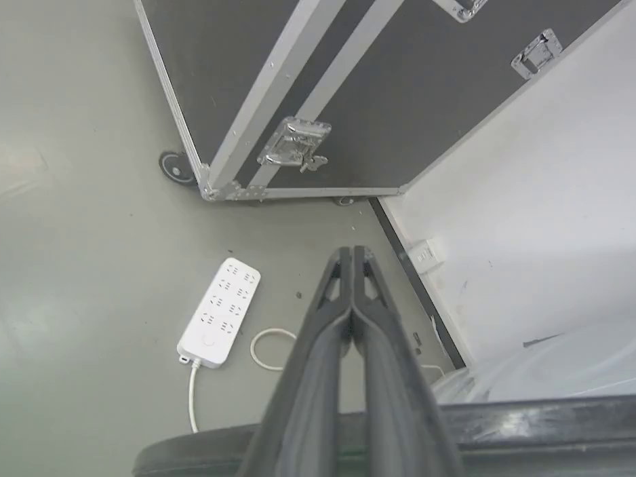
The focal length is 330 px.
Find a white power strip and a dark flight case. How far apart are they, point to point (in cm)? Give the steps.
White power strip: pixel (220, 312), depth: about 72.7 cm
Dark flight case: pixel (365, 102), depth: about 78.1 cm
Difference across the image: about 58.3 cm
Depth difference = 78.1 - 72.7 = 5.4 cm
Straight-line distance = sqrt(difference across the image^2 + depth difference^2) = sqrt(58.3^2 + 5.4^2) = 58.5 cm
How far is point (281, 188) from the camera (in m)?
0.93
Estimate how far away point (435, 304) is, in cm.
122.9
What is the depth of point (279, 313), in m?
0.84
